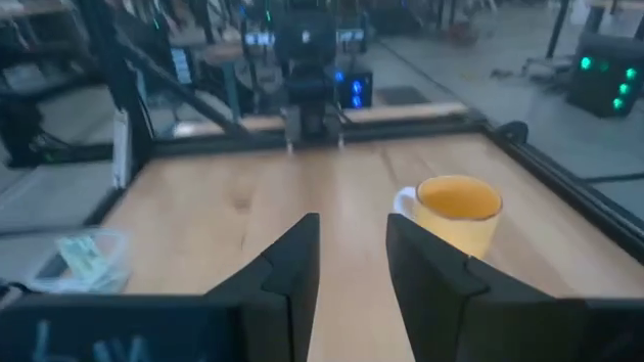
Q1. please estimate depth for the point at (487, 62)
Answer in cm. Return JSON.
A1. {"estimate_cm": 411.1}

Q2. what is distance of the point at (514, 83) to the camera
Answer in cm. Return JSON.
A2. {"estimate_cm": 377.5}

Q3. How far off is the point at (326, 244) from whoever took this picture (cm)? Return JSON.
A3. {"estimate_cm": 44.5}

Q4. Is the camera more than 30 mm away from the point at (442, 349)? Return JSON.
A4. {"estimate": true}

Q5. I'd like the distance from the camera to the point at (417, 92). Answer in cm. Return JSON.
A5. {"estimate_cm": 332.5}

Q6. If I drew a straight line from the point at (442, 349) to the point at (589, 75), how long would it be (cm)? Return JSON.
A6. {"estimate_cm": 395.3}

